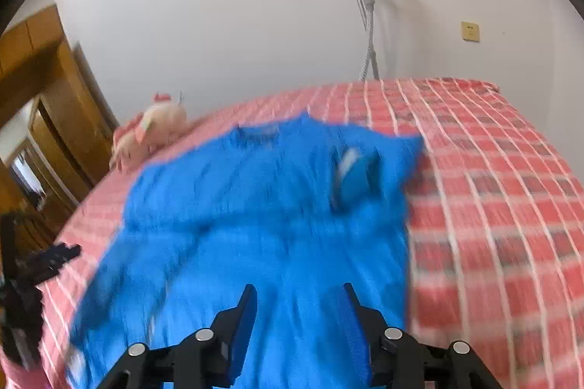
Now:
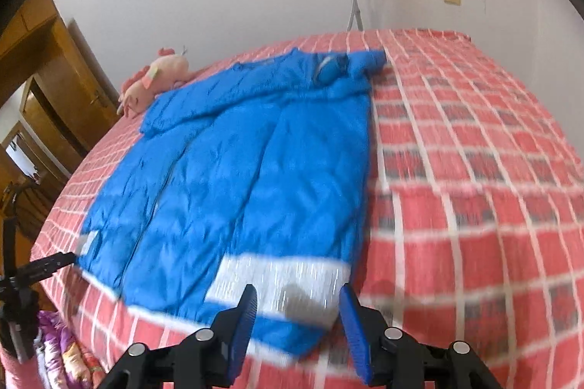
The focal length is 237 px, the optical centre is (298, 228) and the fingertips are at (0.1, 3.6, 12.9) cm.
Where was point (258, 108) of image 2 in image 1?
[255, 243]
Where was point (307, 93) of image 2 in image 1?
[322, 226]
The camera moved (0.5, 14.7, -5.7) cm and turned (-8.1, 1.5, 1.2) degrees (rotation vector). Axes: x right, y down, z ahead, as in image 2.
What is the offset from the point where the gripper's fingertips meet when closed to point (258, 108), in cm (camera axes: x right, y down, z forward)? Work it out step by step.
Match in image 1: (255, 243)
Lens distortion: too large to triangulate
Estimated depth ~ 28.7 cm
Right of the camera ~ -5.4 cm
Down from the camera ~ -16.2 cm
From the fingertips = (right, down, depth) - fingertips = (-5.4, -16.2, 28.7) - (0.1, 3.6, 12.9) = (-5.5, -19.8, 15.8) cm
Between the fingers? no
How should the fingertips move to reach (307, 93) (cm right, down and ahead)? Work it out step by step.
Match in image 1: (322, 226)
Lens distortion: too large to triangulate
Estimated depth ~ 28.2 cm
Right of the camera ~ 1.3 cm
Down from the camera ~ -18.2 cm
From the fingertips = (right, down, depth) - fingertips = (1.3, -18.2, 28.2) - (0.1, 3.6, 12.9) = (1.2, -21.8, 15.3) cm
Between the fingers? no
